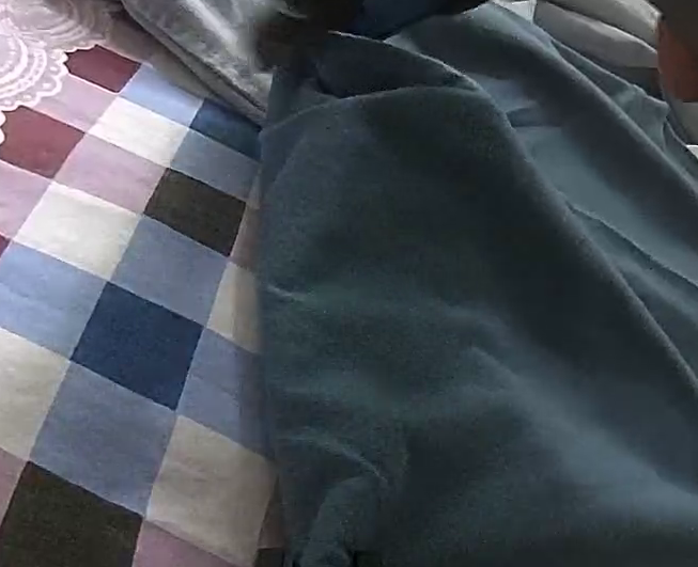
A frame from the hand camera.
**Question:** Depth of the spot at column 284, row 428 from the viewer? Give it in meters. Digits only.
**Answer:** 0.130

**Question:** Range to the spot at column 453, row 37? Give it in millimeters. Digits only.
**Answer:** 243

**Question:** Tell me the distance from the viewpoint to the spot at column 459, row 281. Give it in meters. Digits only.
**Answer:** 0.172

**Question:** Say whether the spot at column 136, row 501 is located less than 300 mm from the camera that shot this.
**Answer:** yes

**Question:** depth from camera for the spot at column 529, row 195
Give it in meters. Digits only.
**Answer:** 0.187

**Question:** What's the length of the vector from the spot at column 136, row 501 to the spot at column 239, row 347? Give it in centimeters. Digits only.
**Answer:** 4.8

